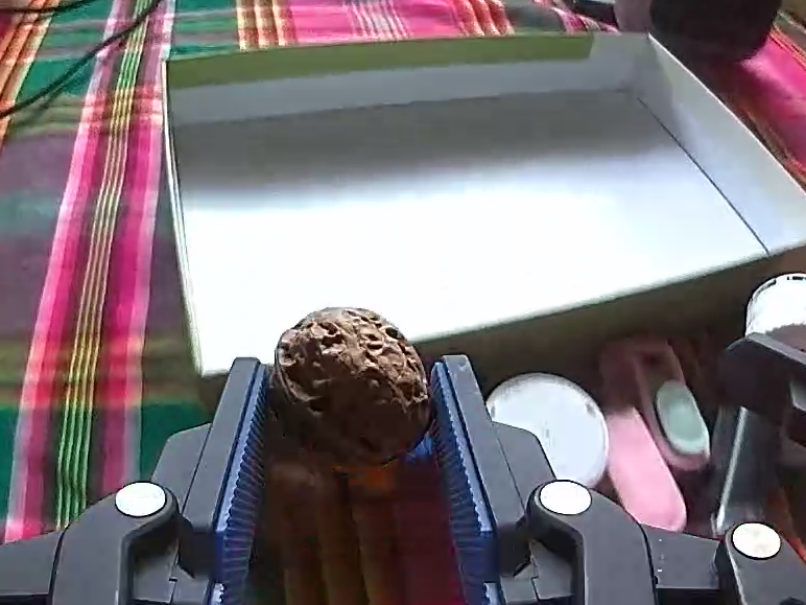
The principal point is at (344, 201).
Question: Relative to the camera, what is the 3D location of the walnut? Give three values in centimetres along the axes x right, y down, z forward.
Answer: [0.1, 2.8, 10.4]

